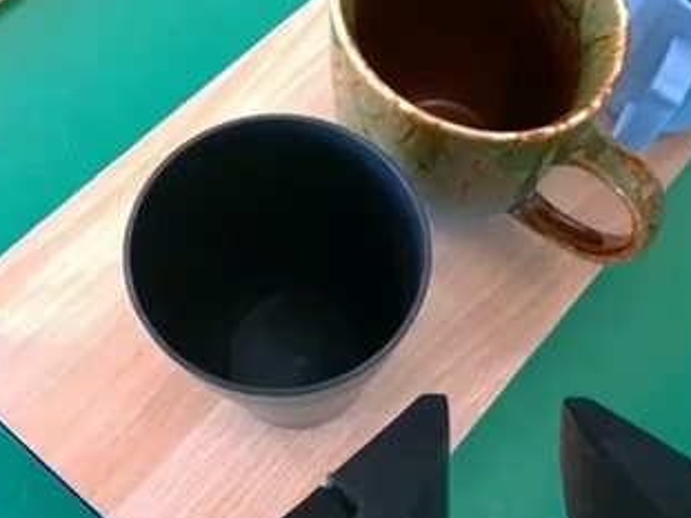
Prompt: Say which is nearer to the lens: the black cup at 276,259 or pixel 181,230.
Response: pixel 181,230

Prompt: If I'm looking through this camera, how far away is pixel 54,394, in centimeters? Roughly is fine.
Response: 31

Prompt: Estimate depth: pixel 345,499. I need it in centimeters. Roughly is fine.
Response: 7

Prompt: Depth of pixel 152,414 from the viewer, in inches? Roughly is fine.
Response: 12

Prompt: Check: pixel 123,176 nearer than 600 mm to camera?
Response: yes

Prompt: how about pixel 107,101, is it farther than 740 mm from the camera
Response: no

